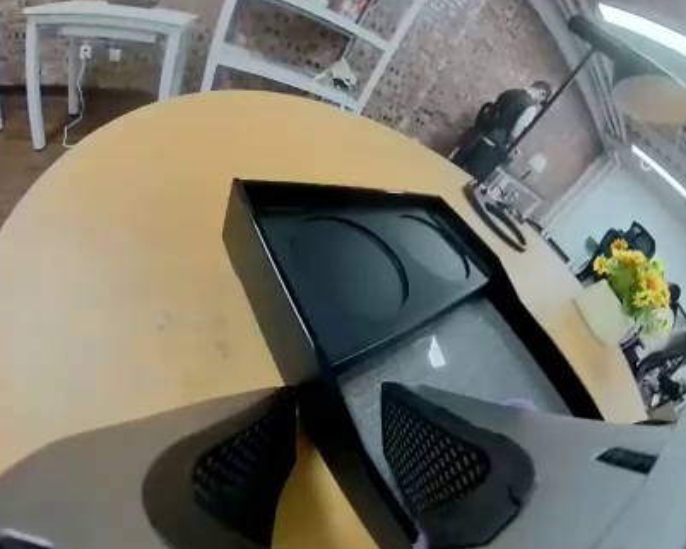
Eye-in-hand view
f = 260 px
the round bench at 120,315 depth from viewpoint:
10.5 centimetres
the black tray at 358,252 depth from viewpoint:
16.3 centimetres
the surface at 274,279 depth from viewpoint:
11.9 centimetres
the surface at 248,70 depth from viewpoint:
113.2 centimetres
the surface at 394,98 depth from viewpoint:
203.6 centimetres
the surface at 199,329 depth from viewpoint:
11.9 centimetres
